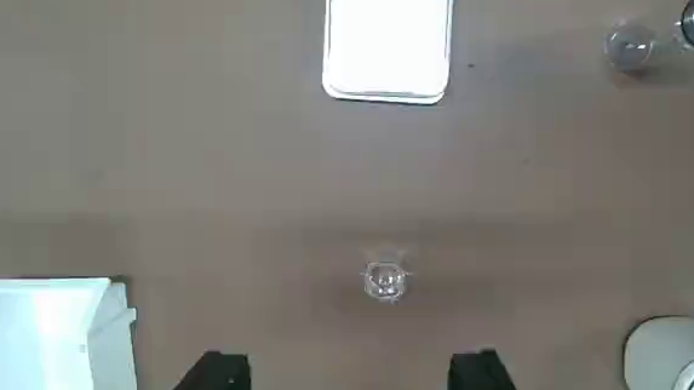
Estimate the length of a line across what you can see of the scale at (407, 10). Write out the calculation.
Physical size ≈ 14.5 cm
Edges: (328, 7), (452, 13)
Size in pixels = √((452 − 328)² + (13 − 7)²) = 124 px
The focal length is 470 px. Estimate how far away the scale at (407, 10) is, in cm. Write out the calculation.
Depth = focal length × physical size ÷ size in pixels = 470 × 14.5 ÷ 124 = 55.0 cm
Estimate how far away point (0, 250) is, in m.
0.62
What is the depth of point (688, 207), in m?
0.61
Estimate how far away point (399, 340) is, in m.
0.64
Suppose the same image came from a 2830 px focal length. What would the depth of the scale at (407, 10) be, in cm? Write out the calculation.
Depth = focal length × physical size ÷ size in pixels = 2830 × 14.5 ÷ 124 = 330.9 cm
